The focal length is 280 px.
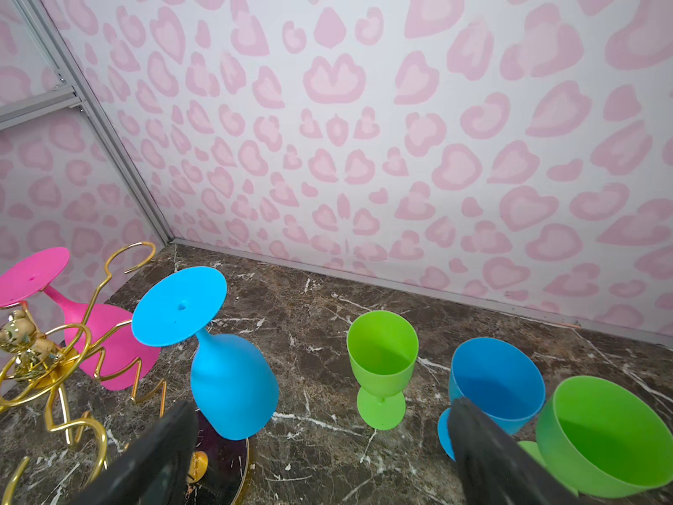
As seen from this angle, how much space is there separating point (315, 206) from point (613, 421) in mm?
505

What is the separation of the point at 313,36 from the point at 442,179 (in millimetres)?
283

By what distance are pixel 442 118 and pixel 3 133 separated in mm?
809

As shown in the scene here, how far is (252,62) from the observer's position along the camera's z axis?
46.4 centimetres

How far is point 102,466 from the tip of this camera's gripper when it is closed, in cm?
22.0

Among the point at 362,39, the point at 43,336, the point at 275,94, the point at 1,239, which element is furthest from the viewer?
the point at 1,239

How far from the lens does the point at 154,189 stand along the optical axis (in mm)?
757

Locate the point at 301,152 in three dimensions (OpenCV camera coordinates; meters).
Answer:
(-0.068, -0.177, 0.534)

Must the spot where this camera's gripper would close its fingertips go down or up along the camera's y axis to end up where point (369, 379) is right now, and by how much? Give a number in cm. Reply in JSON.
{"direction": "down", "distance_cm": 8.5}

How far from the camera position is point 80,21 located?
0.52 metres

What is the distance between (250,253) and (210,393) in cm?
50.8

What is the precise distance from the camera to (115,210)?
725mm

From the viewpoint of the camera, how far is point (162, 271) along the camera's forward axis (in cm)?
73.0

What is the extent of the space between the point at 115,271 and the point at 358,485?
0.78 meters

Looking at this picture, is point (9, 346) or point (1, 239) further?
point (1, 239)

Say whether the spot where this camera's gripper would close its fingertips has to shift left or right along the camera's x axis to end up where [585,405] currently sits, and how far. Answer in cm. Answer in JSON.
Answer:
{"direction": "right", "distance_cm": 25.7}

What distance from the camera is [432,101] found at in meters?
0.41

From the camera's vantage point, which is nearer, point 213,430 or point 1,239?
point 213,430

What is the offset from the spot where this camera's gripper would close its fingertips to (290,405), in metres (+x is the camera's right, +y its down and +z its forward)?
(-0.070, 0.183, 0.363)

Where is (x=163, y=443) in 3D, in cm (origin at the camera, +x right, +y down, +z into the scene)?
(-4.8, 4.9, 7.5)

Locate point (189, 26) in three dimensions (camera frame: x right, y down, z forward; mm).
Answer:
(-248, -356, 462)

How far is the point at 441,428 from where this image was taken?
41.3cm

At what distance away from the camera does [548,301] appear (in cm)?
54.2

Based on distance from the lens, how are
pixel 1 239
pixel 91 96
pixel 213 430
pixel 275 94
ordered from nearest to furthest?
1. pixel 213 430
2. pixel 275 94
3. pixel 1 239
4. pixel 91 96

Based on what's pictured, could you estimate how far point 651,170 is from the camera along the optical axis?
0.38 m

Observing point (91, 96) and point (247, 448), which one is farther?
point (91, 96)

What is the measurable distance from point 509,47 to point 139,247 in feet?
3.05
